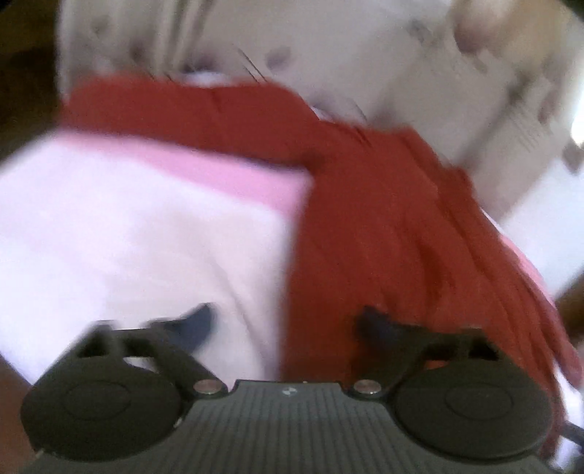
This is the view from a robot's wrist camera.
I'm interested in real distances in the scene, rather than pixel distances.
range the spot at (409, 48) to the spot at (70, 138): 63 cm
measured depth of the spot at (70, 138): 22 cm
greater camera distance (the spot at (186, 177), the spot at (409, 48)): The spot at (409, 48)
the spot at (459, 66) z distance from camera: 40 cm
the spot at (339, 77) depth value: 51 cm
